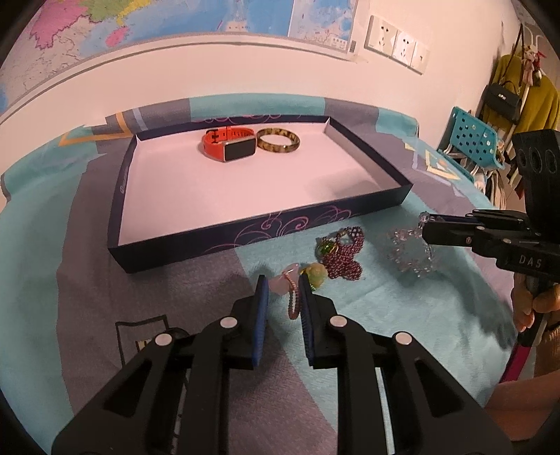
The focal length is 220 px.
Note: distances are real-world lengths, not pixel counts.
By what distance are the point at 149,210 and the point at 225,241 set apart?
0.09m

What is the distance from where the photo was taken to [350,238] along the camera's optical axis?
7.32 inches

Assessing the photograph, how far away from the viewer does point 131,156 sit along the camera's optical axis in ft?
0.62

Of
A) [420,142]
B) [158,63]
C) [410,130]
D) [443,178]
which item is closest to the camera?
[158,63]

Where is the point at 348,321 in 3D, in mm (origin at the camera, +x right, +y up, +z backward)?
(27, -38, -78)

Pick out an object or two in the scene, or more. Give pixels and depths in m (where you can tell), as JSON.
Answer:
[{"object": "pink cord bracelet", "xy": [292, 298]}, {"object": "patterned cloth", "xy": [385, 315], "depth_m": 0.140}, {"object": "small yellow-green charm", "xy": [316, 275], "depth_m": 0.146}, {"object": "shallow dark box", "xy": [244, 234], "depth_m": 0.154}, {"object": "orange watch", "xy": [229, 145], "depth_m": 0.219}, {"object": "mottled bangle", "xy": [278, 141]}]

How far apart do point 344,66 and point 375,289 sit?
42.4 centimetres

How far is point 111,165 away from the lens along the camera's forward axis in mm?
208

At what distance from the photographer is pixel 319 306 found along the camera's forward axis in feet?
0.30

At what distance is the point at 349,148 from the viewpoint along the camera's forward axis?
29.8 centimetres

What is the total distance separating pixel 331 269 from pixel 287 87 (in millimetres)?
342

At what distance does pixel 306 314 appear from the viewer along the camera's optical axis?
0.09m

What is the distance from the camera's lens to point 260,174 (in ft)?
0.75

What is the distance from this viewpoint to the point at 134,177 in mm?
194

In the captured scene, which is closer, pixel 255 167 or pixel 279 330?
pixel 279 330

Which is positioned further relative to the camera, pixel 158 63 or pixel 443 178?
pixel 443 178

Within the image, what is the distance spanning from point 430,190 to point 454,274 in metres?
0.16

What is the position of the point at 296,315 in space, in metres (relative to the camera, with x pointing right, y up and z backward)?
(0.009, -0.052, -0.119)
